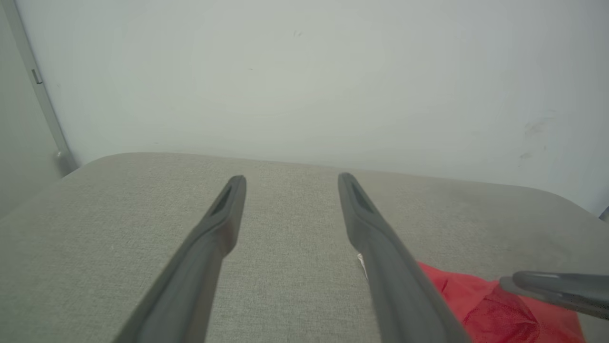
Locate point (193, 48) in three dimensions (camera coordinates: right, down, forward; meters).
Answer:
(-0.262, -0.275, 0.558)

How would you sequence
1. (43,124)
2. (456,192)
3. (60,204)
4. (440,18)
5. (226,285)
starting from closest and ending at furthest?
(226,285), (60,204), (456,192), (440,18), (43,124)

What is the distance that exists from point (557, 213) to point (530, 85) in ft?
1.203

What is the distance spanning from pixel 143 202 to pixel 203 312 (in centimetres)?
35.2

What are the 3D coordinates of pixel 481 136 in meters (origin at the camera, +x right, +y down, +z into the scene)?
(0.527, -0.080, 0.678)

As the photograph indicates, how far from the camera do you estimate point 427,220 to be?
371 millimetres

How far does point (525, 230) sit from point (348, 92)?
457mm

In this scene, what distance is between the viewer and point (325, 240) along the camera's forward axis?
31.2 cm

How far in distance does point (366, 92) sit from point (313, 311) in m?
0.528

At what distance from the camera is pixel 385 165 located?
715 mm

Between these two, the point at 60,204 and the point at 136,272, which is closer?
the point at 136,272

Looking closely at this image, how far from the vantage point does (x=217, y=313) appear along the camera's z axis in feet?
0.720

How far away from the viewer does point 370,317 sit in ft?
0.765

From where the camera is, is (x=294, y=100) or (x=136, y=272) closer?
(x=136, y=272)

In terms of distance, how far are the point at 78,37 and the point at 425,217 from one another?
860mm

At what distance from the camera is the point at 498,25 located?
0.539m

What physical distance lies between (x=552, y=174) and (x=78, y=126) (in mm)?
1503

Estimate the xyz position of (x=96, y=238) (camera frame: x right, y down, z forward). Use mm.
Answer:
(-254, 93, 278)

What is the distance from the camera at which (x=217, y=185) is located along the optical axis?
398 mm

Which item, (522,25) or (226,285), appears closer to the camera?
(226,285)

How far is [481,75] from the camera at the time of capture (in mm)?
595

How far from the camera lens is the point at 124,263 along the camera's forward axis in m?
0.252

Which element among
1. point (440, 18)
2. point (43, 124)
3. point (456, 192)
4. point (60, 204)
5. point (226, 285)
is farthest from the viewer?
point (43, 124)
